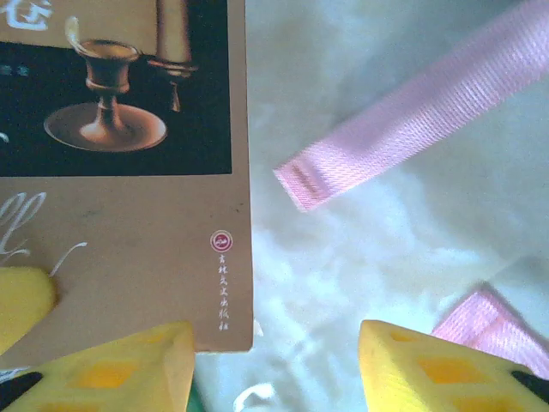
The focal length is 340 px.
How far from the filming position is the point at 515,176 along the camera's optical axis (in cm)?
10.8

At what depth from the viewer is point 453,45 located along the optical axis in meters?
0.12

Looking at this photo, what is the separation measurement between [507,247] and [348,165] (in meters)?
0.07

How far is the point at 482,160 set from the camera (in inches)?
4.47

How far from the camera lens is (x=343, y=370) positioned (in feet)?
0.51

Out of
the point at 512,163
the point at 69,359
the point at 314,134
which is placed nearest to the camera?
the point at 69,359

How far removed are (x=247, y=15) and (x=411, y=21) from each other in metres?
0.10

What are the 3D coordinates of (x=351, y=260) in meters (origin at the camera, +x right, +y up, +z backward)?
(0.034, -0.022, -0.149)

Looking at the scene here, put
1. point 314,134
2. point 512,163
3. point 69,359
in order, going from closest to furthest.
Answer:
1. point 69,359
2. point 512,163
3. point 314,134

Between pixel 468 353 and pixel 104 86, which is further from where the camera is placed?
pixel 104 86

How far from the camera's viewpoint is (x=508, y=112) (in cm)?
10.8

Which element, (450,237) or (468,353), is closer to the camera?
(468,353)

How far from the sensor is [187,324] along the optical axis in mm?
87

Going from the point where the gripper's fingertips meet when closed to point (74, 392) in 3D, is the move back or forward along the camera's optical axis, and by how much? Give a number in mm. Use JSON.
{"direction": "back", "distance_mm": 35}

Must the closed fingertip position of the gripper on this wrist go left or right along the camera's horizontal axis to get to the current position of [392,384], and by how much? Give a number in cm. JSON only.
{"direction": "right", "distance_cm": 2.4}

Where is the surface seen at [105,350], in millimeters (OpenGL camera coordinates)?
(-37, -31, -73)

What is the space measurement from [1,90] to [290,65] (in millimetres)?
120

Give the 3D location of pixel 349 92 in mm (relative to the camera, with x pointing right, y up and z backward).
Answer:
(33, 51, -147)

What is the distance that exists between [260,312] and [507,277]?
0.400ft

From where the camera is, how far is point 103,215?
0.12 m

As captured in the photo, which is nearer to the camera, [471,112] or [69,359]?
[69,359]

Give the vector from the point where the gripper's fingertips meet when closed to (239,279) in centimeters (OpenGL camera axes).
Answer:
(-1.3, 1.2, -2.2)

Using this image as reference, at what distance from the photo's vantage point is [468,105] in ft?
0.38

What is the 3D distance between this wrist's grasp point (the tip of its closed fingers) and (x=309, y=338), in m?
0.08

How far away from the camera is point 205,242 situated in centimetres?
11.6

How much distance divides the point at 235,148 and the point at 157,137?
2.7cm

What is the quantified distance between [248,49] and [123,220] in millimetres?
126
